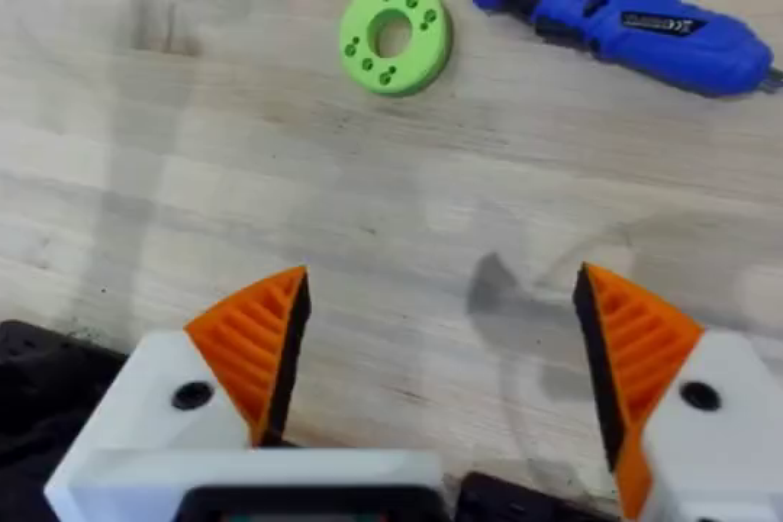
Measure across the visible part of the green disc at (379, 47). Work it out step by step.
Real size ≈ 8.7 cm
Edge pixels: (341, 47), (448, 47)
Size in the image = 448 − 341 = 107 px
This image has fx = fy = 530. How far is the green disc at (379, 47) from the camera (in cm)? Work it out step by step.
Distance = focal length × real size ÷ size in the image = 530 × 8.7 ÷ 107 = 43.1 cm
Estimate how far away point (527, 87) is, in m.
0.406
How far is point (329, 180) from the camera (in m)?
0.453
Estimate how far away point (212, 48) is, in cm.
48.2
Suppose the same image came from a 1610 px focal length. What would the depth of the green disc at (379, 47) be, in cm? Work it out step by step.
Distance = focal length × real size ÷ size in the image = 1610 × 8.7 ÷ 107 = 130.9 cm
